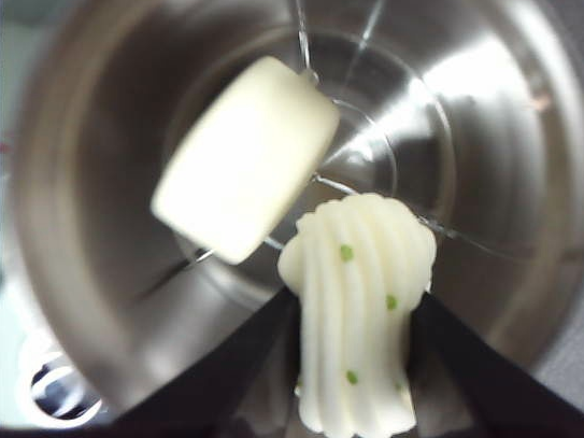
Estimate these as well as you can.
need width of the smooth loaf-shaped bun
In millimeters, please.
36 millimetres

How far away from the viewer does the smooth loaf-shaped bun sit, in millimeters?
137 millimetres

What's your best estimate of how long the smooth loaf-shaped bun is, in millimeters?
62 millimetres

